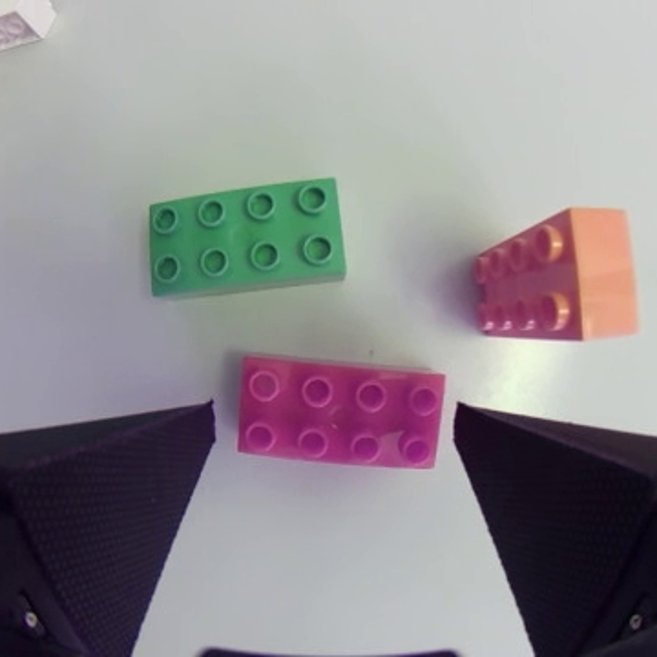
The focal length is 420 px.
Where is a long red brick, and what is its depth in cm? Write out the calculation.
Position in the image: (340, 411)
Edges: (238, 404), (438, 422)
Size in the image = √((438 − 238)² + (422 − 404)²) = 201 px
Actual size ≈ 6.2 cm
Depth = focal length × actual size ÷ size in the image = 420 × 6.2 ÷ 201 = 13.0 cm
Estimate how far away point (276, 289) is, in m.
0.144
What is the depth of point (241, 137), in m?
0.147
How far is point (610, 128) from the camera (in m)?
0.151
